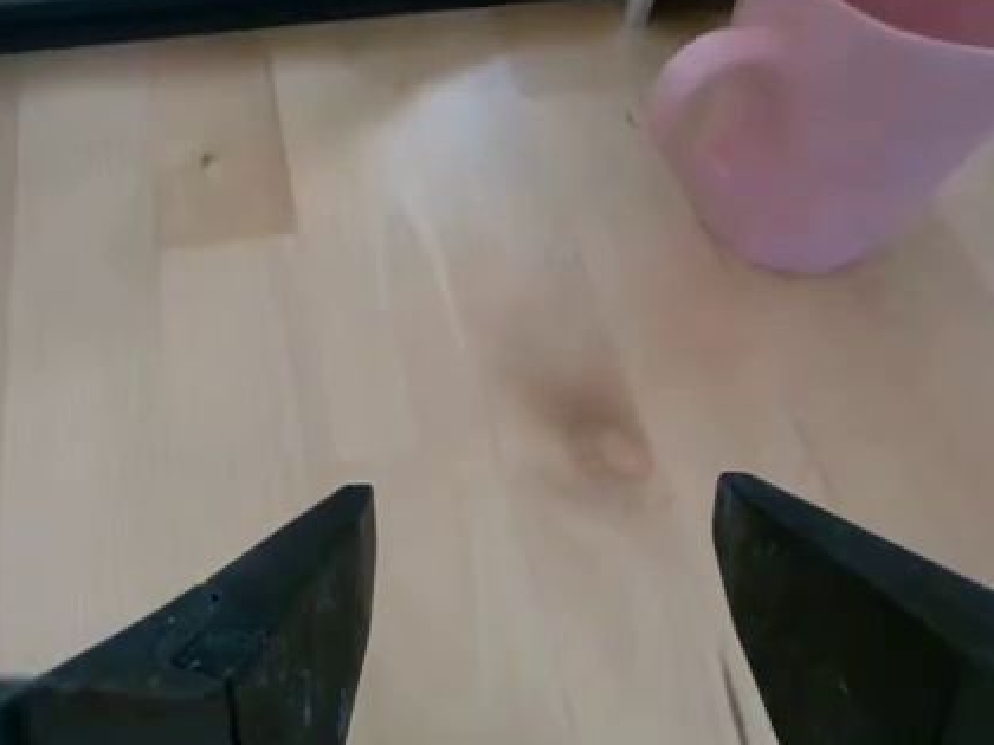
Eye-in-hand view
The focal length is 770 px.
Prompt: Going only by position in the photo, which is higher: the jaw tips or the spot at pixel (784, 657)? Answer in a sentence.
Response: The jaw tips are higher in the photo.

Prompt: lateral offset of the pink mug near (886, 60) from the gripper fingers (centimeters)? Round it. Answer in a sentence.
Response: With respect to the gripper tips, the lateral displacement of the pink mug near (886, 60) is 9 centimeters right.

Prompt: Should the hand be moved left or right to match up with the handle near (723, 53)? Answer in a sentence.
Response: In this image, the handle near (723, 53) sits on the gripper's right.

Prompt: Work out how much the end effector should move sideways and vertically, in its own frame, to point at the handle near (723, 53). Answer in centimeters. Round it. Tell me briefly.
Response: It's 6 centimeters right and 7 centimeters up.

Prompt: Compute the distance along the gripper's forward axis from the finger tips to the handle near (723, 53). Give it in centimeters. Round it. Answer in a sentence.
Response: The remaining forward travel before the fingers are even with the handle near (723, 53) is 13 centimeters.

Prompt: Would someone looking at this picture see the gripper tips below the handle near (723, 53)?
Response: Yes.

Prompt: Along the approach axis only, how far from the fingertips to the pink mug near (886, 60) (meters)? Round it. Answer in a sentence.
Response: Measured along the approach axis, the fingertips are short of the pink mug near (886, 60) by 0.11 meters.

